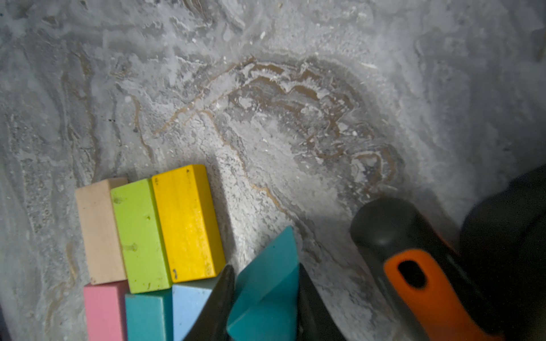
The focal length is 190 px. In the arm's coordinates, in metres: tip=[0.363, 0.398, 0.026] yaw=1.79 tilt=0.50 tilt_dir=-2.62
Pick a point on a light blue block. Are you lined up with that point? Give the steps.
Light blue block: pixel (189, 307)
Going straight down, the gripper lands at: (265, 275)
Gap right in the image ~ -0.043 m
Gap up in the image ~ -0.022 m
Image right, in the arm's axes = (cos(yaw), sin(yaw)) = (cos(1.79), sin(1.79)) = (-0.217, 0.976)
Image up, in the arm's axes = (-sin(yaw), cos(yaw)) = (-0.976, -0.217)
Move = gap right * image right + gap up * image up = -0.043 * (-0.217, 0.976) + (-0.022) * (-0.976, -0.217) = (0.031, -0.037) m
Target = tip + move = (0.363, 0.398) + (0.031, -0.037) = (0.394, 0.361) m
Length of the move = sqrt(0.031**2 + (-0.037)**2) = 0.048 m
Lined up (within 0.02 m)? 0.048 >= 0.02, so no
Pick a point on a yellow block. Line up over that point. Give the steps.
Yellow block: pixel (186, 224)
Going straight down, the gripper lands at: (265, 275)
Gap right in the image ~ -0.045 m
Gap up in the image ~ 0.020 m
Image right, in the arm's axes = (cos(yaw), sin(yaw)) = (cos(1.79), sin(1.79)) = (-0.217, 0.976)
Image up, in the arm's axes = (-sin(yaw), cos(yaw)) = (-0.976, -0.217)
Move = gap right * image right + gap up * image up = -0.045 * (-0.217, 0.976) + 0.020 * (-0.976, -0.217) = (-0.010, -0.048) m
Target = tip + move = (0.363, 0.398) + (-0.010, -0.048) = (0.353, 0.350) m
Length of the move = sqrt((-0.010)**2 + (-0.048)**2) = 0.049 m
Lined up already (within 0.02 m)? 0.049 >= 0.02, so no
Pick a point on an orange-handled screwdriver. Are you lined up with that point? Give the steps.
Orange-handled screwdriver: pixel (428, 283)
Going straight down, the gripper lands at: (265, 275)
Gap right in the image ~ 0.060 m
Gap up in the image ~ 0.013 m (measured in the arm's xy plane; from this camera angle, the point appears below the landing spot)
Image right, in the arm's axes = (cos(yaw), sin(yaw)) = (cos(1.79), sin(1.79)) = (-0.217, 0.976)
Image up, in the arm's axes = (-sin(yaw), cos(yaw)) = (-0.976, -0.217)
Move = gap right * image right + gap up * image up = 0.060 * (-0.217, 0.976) + 0.013 * (-0.976, -0.217) = (-0.026, 0.056) m
Target = tip + move = (0.363, 0.398) + (-0.026, 0.056) = (0.337, 0.454) m
Length of the move = sqrt((-0.026)**2 + 0.056**2) = 0.062 m
Lined up (within 0.02 m)? 0.062 >= 0.02, so no
